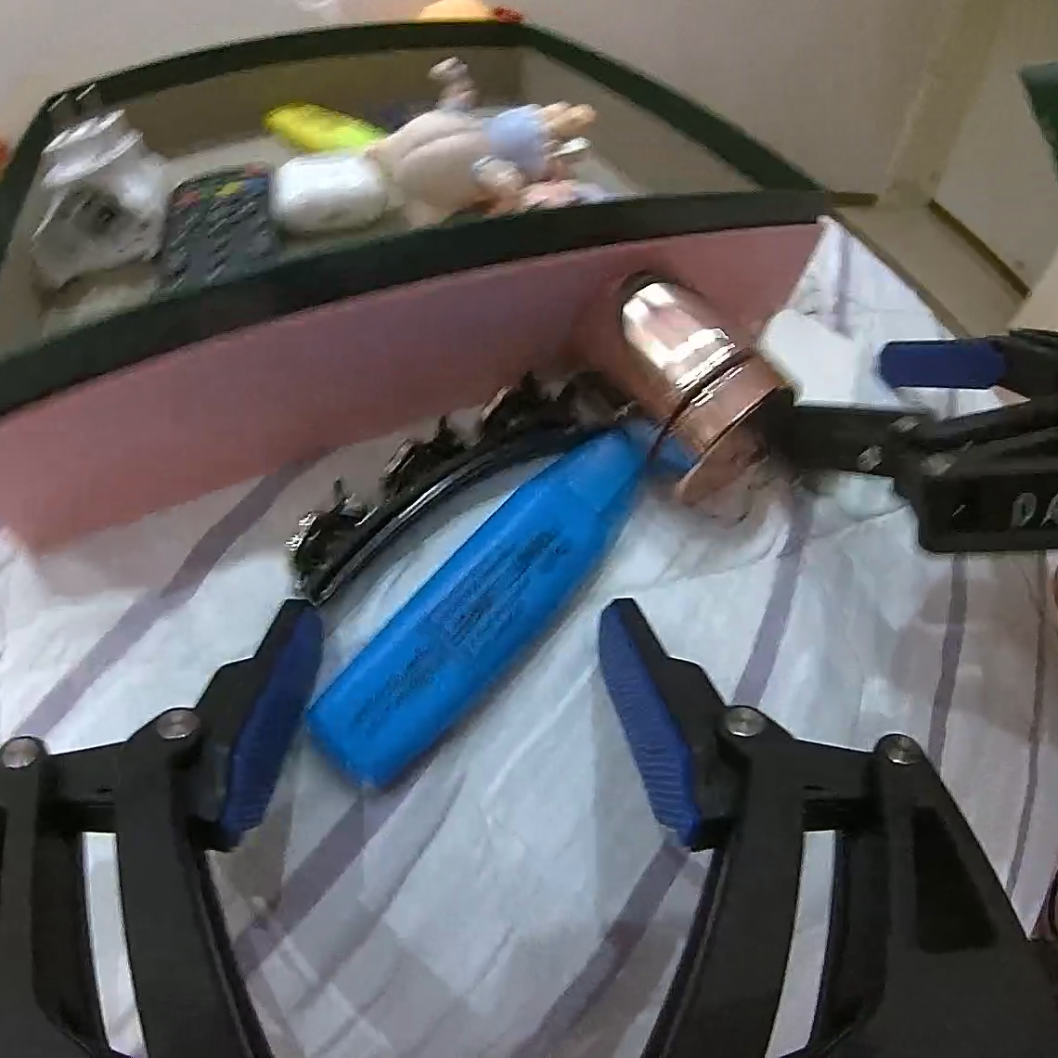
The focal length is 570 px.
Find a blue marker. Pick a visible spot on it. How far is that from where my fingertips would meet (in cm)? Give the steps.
Where the fingertips would meet: at (452, 611), depth ≈ 13.1 cm
Blue marker: at (445, 649), depth ≈ 10.7 cm
Ahead = object depth - fingertip depth = 10.7 - 13.1 = -2.4 cm
Right of the fingertips ≈ -0.1 cm
Down from the fingertips ≈ 0.1 cm
Distance = √(ahead² + right² + down²) = √((-2.4)² + (-0.1)² + 0.1²) = 2.4 cm
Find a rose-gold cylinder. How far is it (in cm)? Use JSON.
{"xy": [651, 335], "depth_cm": 13.5}
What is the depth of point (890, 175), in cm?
205.0
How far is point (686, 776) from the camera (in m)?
0.063
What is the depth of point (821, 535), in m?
0.142
